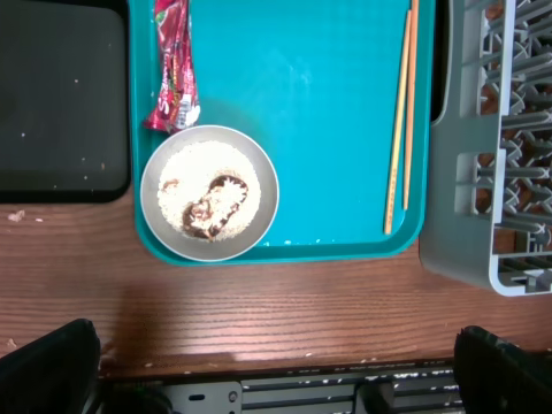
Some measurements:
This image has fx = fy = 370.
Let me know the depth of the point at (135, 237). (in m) Around 0.362 meters.
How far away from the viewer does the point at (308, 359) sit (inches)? Around 16.3 inches.
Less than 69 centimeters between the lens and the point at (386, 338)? Yes.
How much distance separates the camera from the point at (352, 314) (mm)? Around 420 millimeters.
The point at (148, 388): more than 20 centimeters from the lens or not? Yes.
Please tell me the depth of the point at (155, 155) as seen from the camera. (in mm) Around 324 millimeters.
